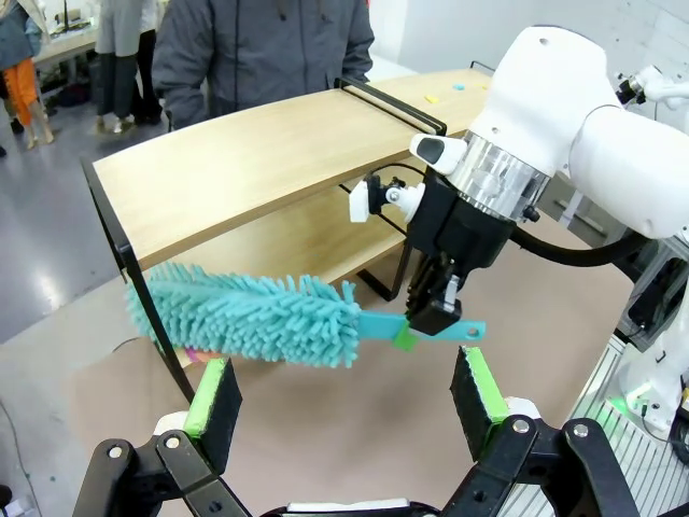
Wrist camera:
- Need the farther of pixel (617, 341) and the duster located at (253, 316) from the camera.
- pixel (617, 341)
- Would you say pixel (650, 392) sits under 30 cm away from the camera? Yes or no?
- no
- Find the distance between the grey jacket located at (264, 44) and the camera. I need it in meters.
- 0.780 m
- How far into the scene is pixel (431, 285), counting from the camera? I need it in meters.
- 0.356 m
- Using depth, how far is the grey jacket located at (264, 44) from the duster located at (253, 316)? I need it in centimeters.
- 67.3 cm
